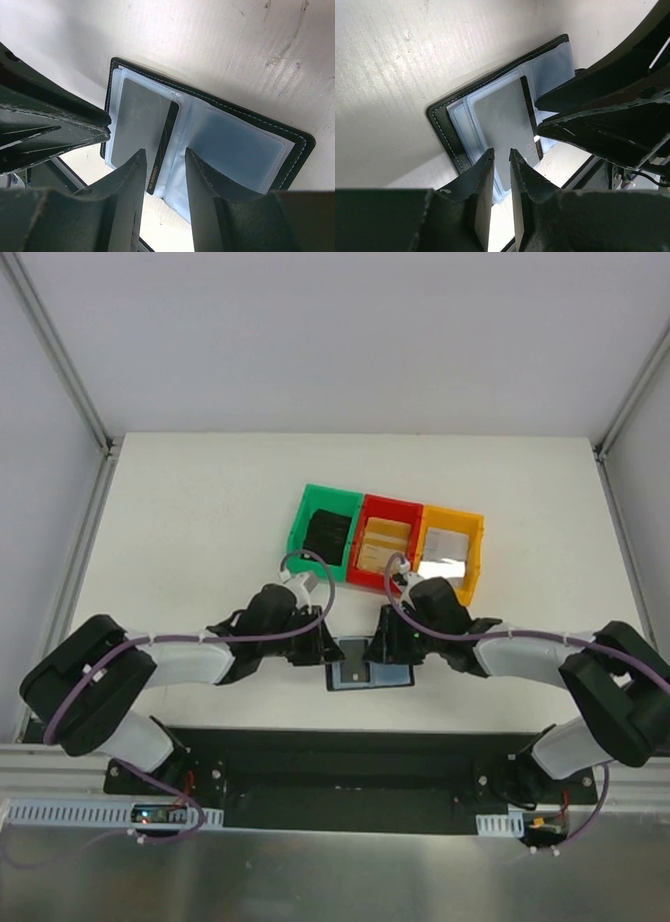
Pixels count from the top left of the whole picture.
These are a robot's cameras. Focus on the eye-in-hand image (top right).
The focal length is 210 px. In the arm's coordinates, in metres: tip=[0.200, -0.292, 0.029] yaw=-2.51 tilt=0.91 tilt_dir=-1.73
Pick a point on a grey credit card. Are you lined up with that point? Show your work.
Grey credit card: at (501, 118)
Spot straight below the gripper: (485, 145)
Error right in the picture ~ 0.019 m
Error up in the picture ~ 0.019 m
Picture right, in the arm's axes = (cos(yaw), sin(yaw)) = (cos(-2.51), sin(-2.51)) = (-0.807, -0.590)
Picture up, in the arm's axes = (-sin(yaw), cos(yaw)) = (0.590, -0.807)
Move = error right * picture right + error up * picture up = 0.019 * (-0.807, -0.590) + 0.019 * (0.590, -0.807) = (-0.004, -0.027) m
Target = tip + move = (0.200, -0.292) + (-0.004, -0.027) = (0.196, -0.319) m
Length of the move = sqrt((-0.004)**2 + (-0.027)**2) = 0.027 m
Lined up (within 0.02 m)? 0.027 >= 0.02, so no
